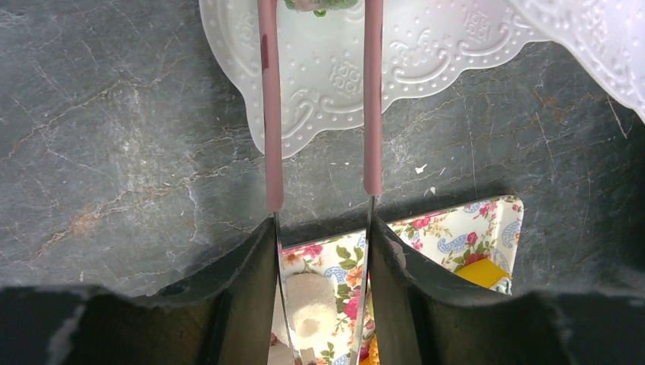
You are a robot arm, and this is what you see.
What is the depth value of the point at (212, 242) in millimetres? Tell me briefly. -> I'd say 227 mm.
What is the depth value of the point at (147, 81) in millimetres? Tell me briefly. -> I'd say 182 mm.
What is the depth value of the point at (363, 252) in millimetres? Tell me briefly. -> I'd say 269 mm.
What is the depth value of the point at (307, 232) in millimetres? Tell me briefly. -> I'd say 249 mm.
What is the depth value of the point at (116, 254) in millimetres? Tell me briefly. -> I'd say 208 mm.
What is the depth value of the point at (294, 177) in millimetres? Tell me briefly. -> I'd say 230 mm.
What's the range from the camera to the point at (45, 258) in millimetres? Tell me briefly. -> I'd estimate 195 mm.
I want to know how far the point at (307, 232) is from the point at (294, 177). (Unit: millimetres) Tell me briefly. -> Around 45 mm, point to point.
